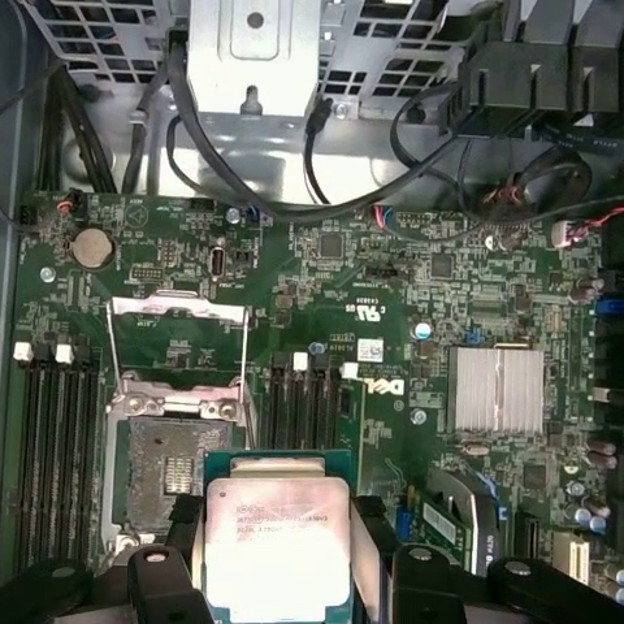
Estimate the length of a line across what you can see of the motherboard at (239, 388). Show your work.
Physical size ≈ 30.0 cm
Endpoints: (9, 387), (592, 392)
Size in pixels = √((592 - 9)² + (392 - 387)²) = 583 px
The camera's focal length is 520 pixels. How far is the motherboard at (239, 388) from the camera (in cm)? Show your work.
Depth = focal length · physical size / size in pixels = 520 · 30.0 / 583 = 26.8 cm
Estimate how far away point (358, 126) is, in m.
0.286
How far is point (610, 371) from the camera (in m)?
0.257
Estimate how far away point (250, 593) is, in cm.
15.3
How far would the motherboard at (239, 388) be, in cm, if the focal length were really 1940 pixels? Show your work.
Depth = focal length · physical size / size in pixels = 1940 · 30.0 / 583 = 99.8 cm
